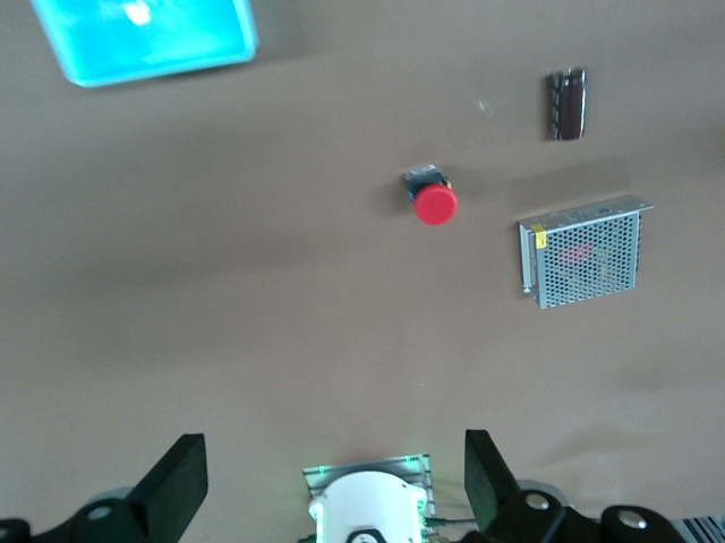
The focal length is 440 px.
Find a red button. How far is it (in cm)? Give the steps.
Pixel: (436, 203)
Edges: (415, 204), (457, 204)
Size in pixels = 457 - 415 = 42 px
True size: about 3.8 cm
Depth = focal length * true size / size in pixels = 440 * 3.8 / 42 = 39.8 cm
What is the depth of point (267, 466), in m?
0.664
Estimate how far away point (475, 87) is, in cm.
42.0
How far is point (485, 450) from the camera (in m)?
0.131
